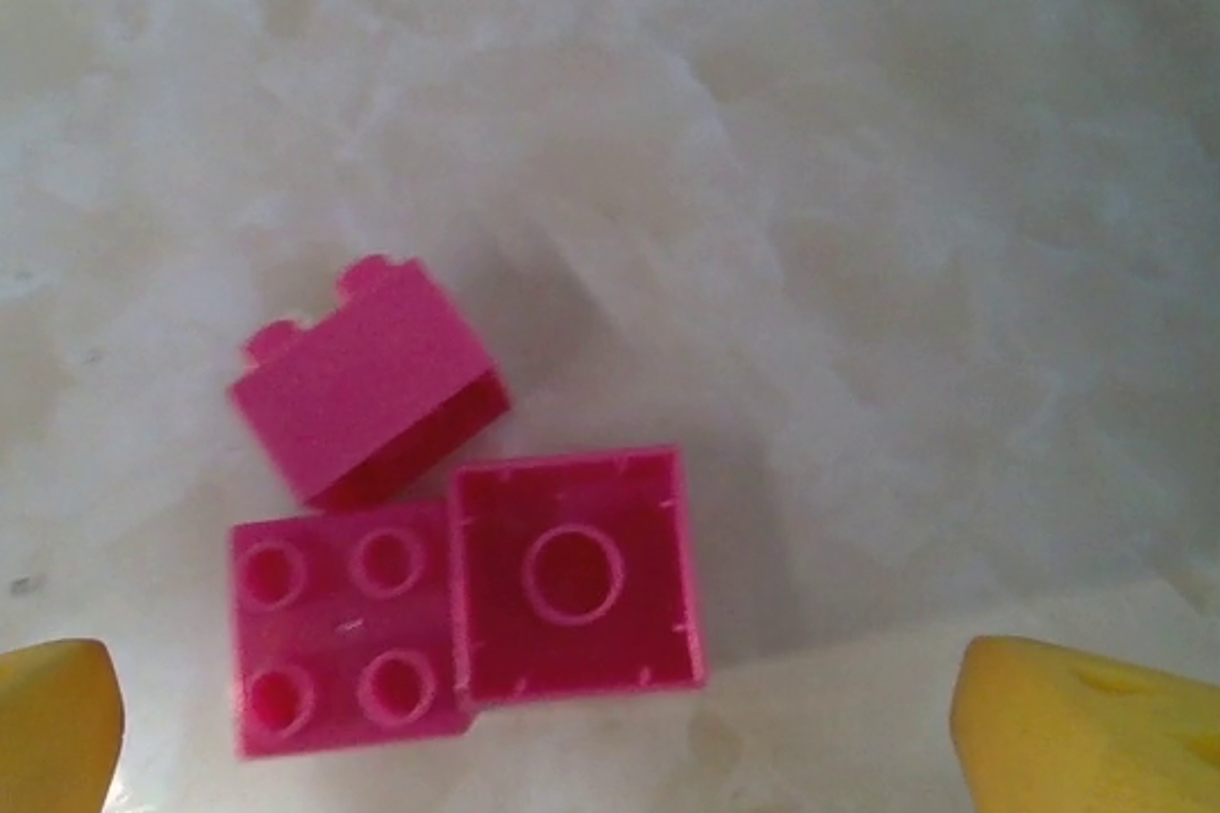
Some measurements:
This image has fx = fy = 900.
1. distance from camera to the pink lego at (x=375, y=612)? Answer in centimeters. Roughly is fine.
12 centimeters
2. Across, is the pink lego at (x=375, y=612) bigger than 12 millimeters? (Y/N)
Y
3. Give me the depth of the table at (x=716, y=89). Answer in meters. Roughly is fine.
0.16 meters
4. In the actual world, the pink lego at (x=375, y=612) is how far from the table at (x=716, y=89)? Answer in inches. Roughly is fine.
4 inches
